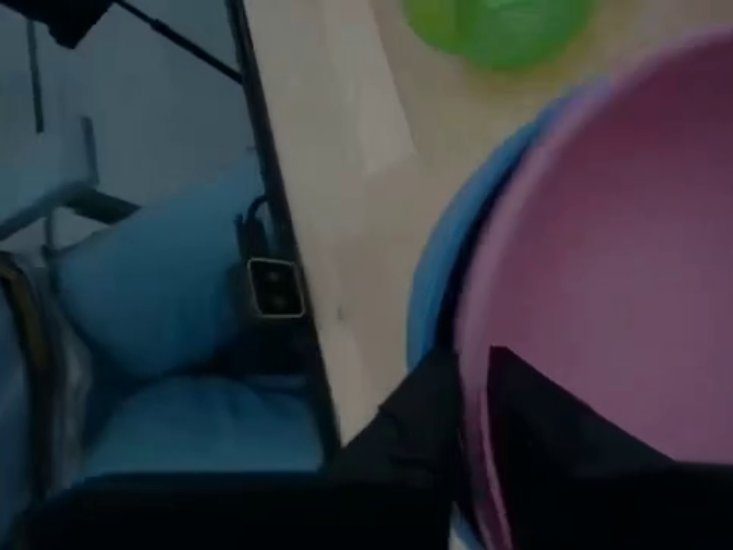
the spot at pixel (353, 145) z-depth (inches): 14.8
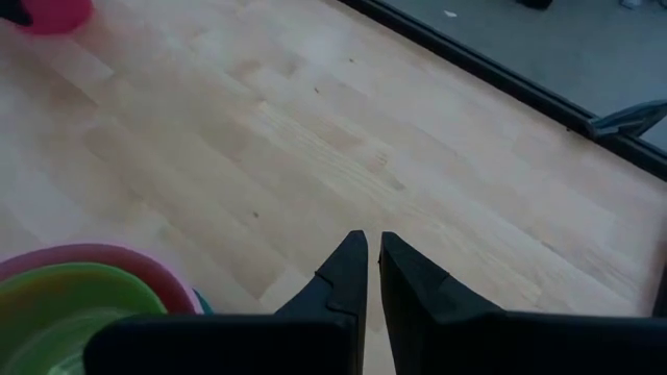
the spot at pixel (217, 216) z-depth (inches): 13.2
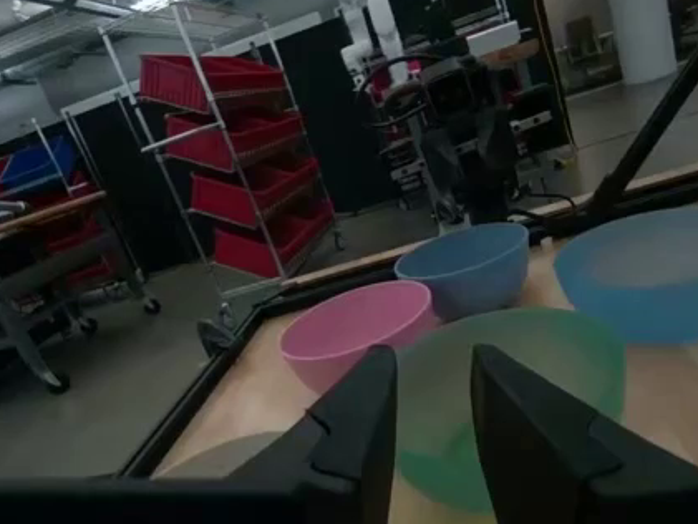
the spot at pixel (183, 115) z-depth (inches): 118.4
